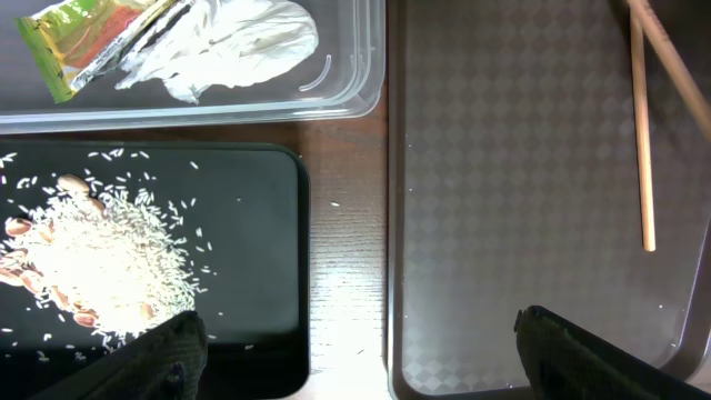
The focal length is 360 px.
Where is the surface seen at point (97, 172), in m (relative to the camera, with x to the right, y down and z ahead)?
(-0.180, -0.019, 0.246)

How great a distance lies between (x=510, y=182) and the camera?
11.13 inches

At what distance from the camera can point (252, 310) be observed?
0.284 metres

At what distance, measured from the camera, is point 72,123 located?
23.5 cm

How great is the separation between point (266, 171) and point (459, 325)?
205mm

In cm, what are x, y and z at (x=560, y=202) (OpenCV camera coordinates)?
(16.5, 0.1, 29.2)

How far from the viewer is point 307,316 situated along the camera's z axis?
28.7 centimetres

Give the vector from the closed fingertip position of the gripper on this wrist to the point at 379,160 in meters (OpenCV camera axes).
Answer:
(0.017, -0.064, 0.173)

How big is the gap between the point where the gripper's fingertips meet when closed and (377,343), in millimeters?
229

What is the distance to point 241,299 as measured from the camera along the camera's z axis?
28.1cm

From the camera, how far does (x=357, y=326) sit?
30.0 cm

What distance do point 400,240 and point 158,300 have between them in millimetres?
191

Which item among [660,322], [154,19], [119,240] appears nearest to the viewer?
[154,19]

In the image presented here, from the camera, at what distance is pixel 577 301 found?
317mm

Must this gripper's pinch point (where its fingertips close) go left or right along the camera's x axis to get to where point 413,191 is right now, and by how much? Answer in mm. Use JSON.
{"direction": "right", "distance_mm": 43}

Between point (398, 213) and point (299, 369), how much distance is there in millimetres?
144

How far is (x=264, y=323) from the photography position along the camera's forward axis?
0.288 meters

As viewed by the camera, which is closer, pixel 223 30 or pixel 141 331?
pixel 223 30

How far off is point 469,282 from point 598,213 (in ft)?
0.400

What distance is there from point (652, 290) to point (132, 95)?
450 millimetres

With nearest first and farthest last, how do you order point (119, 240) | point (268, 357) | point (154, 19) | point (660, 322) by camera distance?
point (154, 19)
point (119, 240)
point (268, 357)
point (660, 322)

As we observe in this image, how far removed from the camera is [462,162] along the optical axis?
0.901ft

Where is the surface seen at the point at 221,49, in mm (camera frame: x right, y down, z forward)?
(-81, -90, 214)

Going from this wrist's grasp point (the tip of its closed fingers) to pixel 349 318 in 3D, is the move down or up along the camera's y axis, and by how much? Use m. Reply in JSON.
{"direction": "down", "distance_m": 0.063}

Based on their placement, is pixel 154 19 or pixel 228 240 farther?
pixel 228 240

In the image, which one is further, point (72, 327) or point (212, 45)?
point (72, 327)

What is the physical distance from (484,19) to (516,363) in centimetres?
29.1
